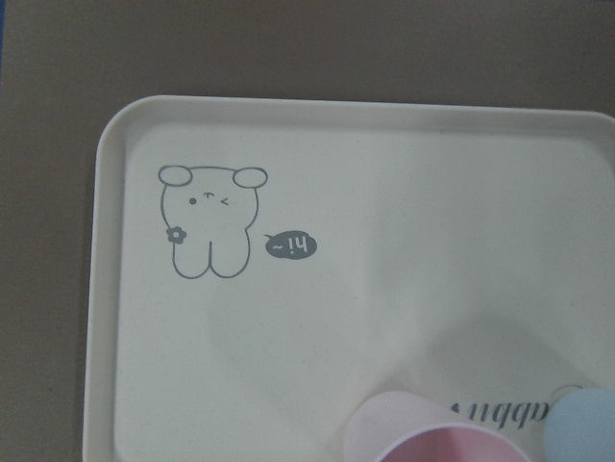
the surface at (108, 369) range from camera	23.9 cm.
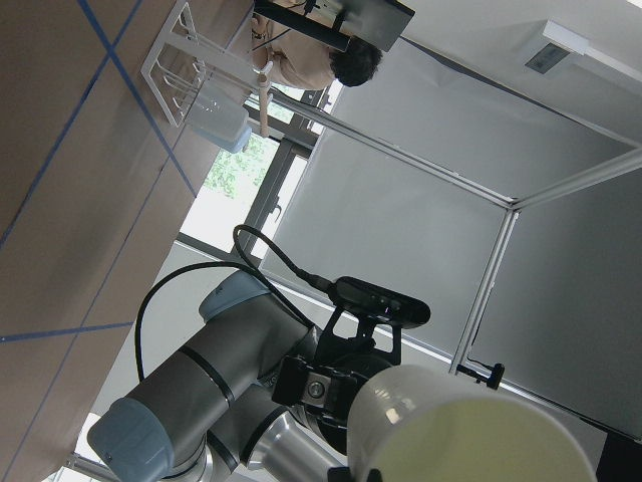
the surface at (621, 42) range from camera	228.8 cm.
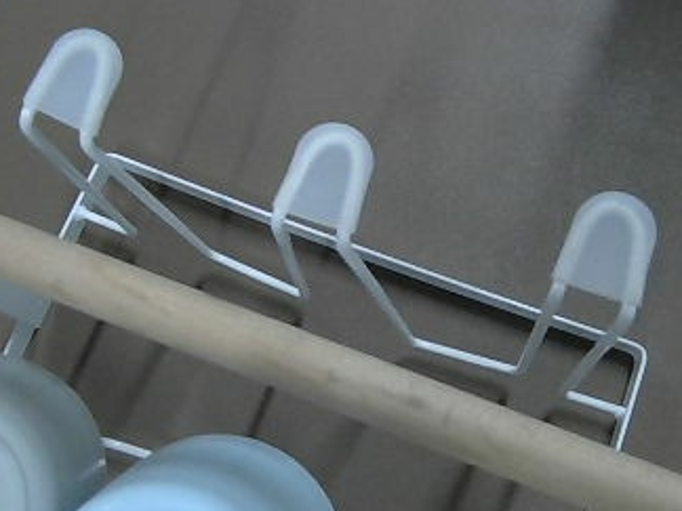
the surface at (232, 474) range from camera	23.0 cm.
